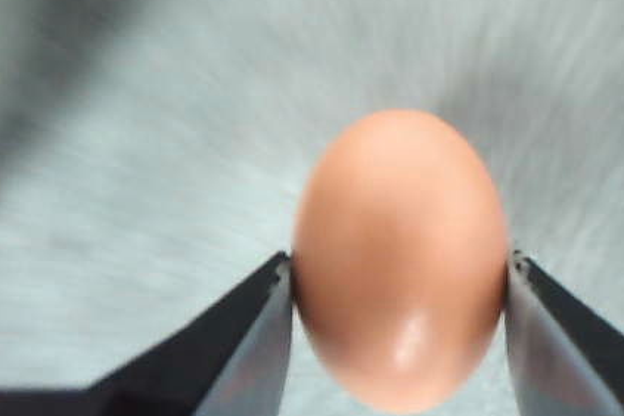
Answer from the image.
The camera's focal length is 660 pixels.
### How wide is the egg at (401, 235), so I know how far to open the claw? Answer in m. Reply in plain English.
For the egg at (401, 235), the width is 0.039 metres.

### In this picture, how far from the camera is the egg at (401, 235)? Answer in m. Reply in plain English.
In this image, the depth of the egg at (401, 235) is roughly 0.113 metres.

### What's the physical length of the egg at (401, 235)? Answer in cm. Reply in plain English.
The physical length of the egg at (401, 235) comes to roughly 5.6 centimetres.

